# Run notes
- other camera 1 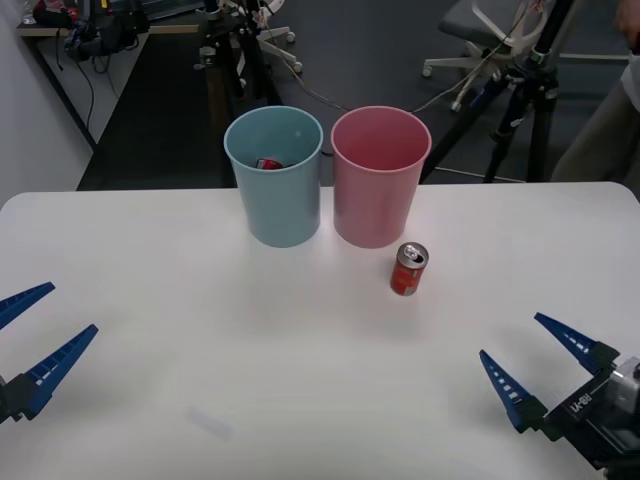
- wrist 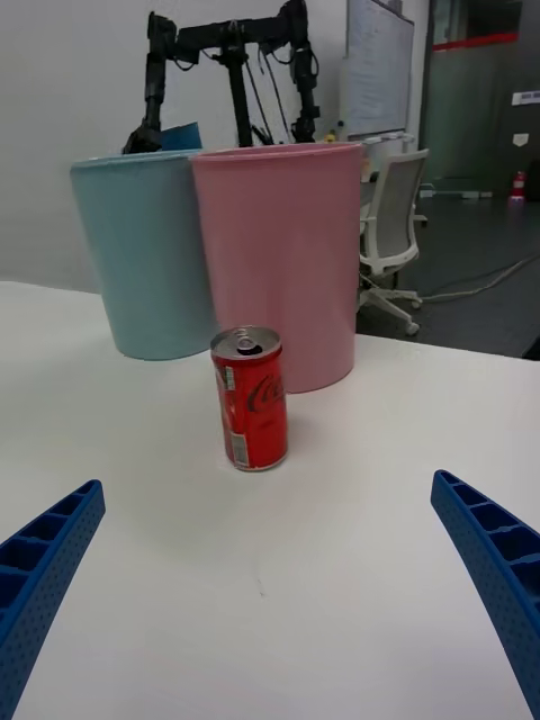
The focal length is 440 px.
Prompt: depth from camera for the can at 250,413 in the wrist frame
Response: 31.9 cm

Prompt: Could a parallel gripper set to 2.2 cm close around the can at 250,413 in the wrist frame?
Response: no

